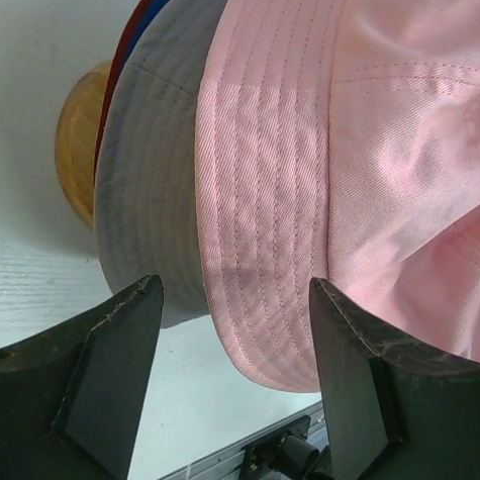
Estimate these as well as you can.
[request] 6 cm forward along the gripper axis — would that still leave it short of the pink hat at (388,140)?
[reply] No
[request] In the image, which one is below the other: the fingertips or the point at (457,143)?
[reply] The fingertips
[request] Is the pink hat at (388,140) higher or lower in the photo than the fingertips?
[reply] Higher
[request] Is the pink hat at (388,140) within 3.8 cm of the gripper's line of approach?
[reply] No
